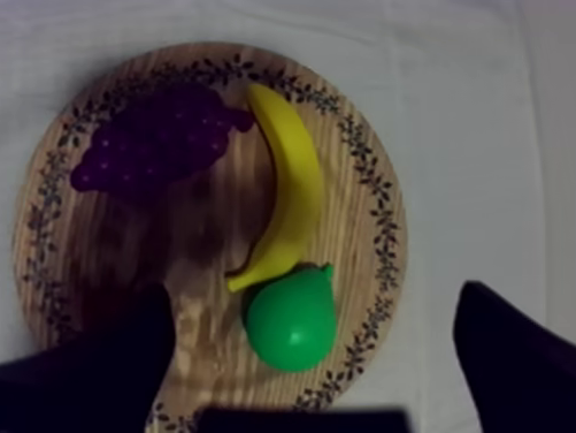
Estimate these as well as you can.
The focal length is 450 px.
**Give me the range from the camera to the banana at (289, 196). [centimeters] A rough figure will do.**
It's about 31 centimeters away.

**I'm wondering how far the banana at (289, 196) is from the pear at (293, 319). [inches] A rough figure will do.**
3 inches or so.

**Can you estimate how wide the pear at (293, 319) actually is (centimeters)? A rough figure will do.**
6 centimeters or so.

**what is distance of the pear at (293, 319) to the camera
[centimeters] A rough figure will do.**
29 centimeters from the camera.

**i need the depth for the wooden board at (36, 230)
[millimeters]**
252 millimeters, roughly.

